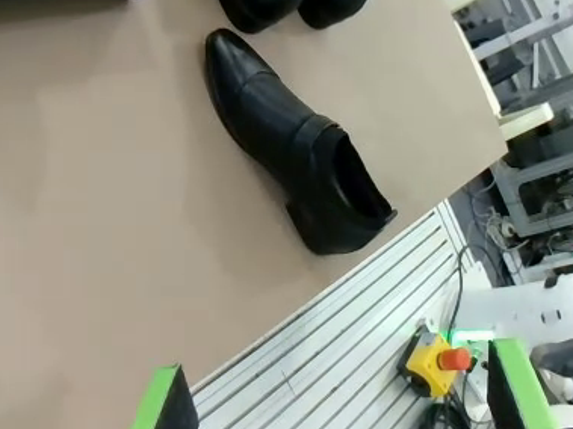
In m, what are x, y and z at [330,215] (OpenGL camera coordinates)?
(0.043, -0.001, -0.542)

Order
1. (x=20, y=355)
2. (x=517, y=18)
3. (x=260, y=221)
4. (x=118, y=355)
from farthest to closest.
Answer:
(x=517, y=18)
(x=260, y=221)
(x=118, y=355)
(x=20, y=355)

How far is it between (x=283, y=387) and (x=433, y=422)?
0.987ft

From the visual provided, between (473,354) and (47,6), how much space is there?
2.711ft

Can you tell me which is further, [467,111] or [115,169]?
[467,111]

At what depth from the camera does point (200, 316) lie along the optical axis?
0.495 meters

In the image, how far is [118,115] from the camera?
0.487 meters

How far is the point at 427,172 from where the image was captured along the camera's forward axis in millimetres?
784

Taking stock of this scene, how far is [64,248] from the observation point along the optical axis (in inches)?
16.84

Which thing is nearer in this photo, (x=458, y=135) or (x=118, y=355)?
(x=118, y=355)

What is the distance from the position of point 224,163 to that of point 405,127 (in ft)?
1.089

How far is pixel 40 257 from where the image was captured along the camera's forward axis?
412mm

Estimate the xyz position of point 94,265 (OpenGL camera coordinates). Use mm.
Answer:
(-162, -42, -442)

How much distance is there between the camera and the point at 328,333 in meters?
0.775

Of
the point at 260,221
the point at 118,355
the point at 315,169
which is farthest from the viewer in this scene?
the point at 260,221

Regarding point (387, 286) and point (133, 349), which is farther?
point (387, 286)

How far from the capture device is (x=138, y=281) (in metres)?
0.464

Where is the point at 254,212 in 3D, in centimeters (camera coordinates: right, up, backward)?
(-3.3, 0.2, -56.4)

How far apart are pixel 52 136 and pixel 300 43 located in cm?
35.1

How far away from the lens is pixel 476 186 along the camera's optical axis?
265.7 centimetres

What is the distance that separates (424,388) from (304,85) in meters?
0.531

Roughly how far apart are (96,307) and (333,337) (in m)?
0.423

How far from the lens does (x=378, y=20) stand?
2.630 feet
